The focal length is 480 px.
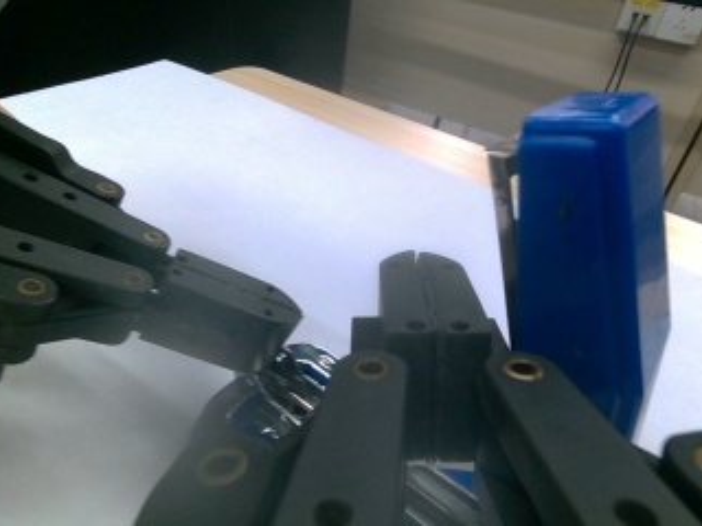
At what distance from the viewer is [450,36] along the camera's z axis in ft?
4.284

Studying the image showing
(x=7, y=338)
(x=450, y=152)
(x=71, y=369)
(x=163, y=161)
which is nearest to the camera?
(x=7, y=338)

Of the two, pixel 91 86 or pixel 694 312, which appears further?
pixel 91 86

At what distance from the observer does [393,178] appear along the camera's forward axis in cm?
30.5

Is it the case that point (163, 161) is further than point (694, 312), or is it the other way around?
point (163, 161)

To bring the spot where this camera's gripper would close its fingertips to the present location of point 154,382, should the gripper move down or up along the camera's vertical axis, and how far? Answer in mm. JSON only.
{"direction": "down", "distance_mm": 38}

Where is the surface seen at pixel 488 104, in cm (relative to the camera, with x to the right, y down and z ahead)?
(39.2, -45.3, 133.8)

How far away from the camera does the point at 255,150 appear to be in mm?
327

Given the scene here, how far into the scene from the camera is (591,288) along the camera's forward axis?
0.069 metres

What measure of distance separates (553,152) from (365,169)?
0.817 feet

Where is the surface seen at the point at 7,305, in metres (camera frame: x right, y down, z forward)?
(-0.068, 0.009, 0.098)

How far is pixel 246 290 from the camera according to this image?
0.460ft

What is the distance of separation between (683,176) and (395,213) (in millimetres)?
1242

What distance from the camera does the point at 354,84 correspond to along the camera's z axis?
5.130 feet

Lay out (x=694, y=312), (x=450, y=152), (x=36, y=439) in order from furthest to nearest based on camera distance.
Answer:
(x=450, y=152) > (x=694, y=312) > (x=36, y=439)

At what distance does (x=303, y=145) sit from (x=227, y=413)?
0.733ft

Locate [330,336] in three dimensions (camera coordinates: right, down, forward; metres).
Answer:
(-0.008, 0.031, 0.200)

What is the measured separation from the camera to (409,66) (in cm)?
142.2

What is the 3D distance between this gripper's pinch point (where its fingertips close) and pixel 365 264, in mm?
126

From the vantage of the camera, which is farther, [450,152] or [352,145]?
[450,152]

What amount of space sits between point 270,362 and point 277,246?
9.6 centimetres

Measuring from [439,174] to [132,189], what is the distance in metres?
0.188

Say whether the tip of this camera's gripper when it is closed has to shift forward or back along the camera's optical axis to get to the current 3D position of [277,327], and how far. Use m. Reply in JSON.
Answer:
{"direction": "forward", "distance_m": 0.026}

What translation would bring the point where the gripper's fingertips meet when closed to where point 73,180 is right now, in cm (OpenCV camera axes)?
(-9.4, -3.0, 2.9)

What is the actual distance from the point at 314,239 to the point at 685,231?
25.4 centimetres

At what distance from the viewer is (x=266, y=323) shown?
135 mm

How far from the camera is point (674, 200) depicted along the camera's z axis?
1.216m
